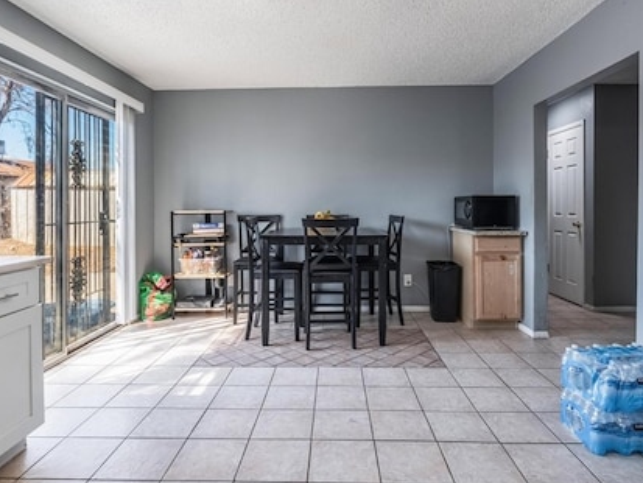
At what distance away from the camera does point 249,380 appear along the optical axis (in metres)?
2.63

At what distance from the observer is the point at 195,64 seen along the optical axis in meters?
3.31

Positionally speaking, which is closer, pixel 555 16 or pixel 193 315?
pixel 555 16

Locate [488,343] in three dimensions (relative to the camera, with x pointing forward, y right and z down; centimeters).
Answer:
(324, 137, 81)

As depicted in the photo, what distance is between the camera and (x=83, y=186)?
10.5 feet

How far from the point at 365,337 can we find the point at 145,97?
3.23 metres

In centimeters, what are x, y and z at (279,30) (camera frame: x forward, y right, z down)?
(262, -29, -149)

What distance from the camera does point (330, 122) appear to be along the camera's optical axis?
4040 millimetres

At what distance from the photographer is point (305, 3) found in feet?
7.37

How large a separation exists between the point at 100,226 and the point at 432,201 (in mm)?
3193

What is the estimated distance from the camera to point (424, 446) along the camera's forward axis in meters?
1.92

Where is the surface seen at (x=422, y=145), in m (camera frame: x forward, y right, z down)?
(4.04, 1.08, -1.03)

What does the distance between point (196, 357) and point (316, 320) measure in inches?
41.1

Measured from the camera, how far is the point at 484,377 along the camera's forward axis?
2619 mm

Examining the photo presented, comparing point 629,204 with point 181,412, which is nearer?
point 181,412

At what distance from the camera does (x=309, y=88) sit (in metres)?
3.99

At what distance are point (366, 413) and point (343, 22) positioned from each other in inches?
95.5

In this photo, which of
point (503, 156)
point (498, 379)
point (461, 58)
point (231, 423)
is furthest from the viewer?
point (503, 156)

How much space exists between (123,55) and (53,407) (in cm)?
259

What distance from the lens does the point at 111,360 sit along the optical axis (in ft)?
9.82

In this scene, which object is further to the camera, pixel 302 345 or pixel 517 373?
pixel 302 345

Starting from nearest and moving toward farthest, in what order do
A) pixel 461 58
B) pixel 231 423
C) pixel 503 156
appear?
1. pixel 231 423
2. pixel 461 58
3. pixel 503 156

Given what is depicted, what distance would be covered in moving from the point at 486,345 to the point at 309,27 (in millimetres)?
2784
